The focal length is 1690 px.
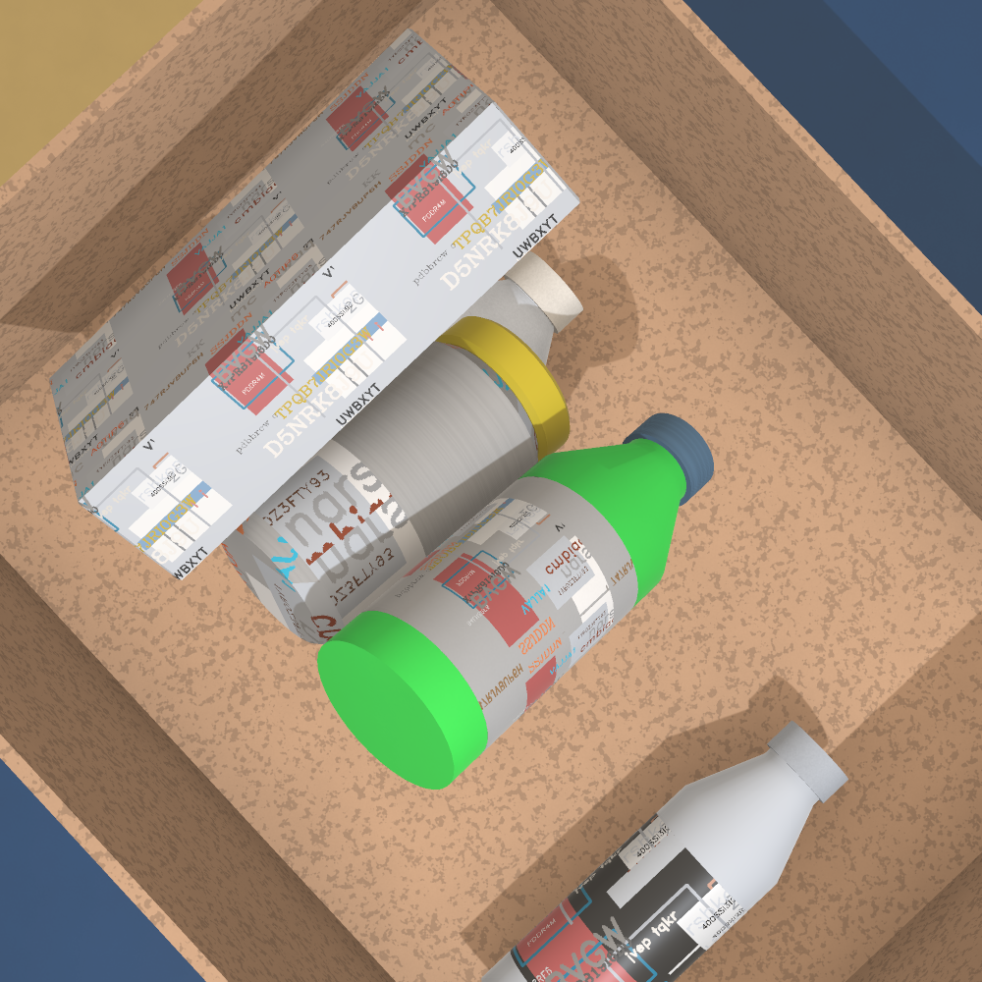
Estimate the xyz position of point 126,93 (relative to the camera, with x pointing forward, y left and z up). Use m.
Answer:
(0.504, 0.108, 0.118)

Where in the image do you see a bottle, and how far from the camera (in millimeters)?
(512, 601), 505 millimeters

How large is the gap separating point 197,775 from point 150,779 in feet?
0.199

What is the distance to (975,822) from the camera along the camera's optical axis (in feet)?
2.172

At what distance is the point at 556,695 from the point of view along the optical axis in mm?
664

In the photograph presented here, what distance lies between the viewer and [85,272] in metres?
0.613

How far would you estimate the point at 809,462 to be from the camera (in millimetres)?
667

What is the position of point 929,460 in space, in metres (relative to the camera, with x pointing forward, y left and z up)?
(0.660, -0.171, 0.012)

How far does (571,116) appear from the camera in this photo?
0.671 meters

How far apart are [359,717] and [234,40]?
0.710 feet

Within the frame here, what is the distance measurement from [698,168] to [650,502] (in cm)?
14.1

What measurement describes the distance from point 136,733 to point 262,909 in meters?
0.087

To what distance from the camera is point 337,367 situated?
1.663 feet

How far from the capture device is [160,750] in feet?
2.083

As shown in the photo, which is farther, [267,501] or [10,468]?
[10,468]

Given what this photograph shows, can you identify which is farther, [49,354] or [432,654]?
[49,354]

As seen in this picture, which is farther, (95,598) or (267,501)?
(95,598)

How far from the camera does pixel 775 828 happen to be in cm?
61.9
